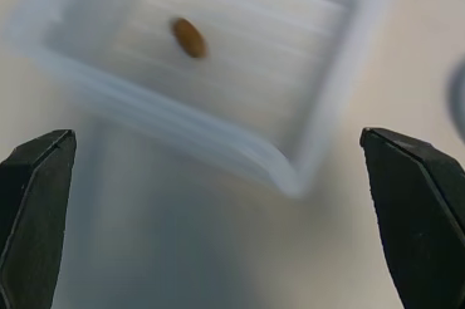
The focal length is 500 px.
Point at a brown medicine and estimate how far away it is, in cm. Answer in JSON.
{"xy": [190, 39], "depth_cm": 15.8}
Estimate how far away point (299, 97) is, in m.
0.154
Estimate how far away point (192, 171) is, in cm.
14.7
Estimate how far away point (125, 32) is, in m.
0.175
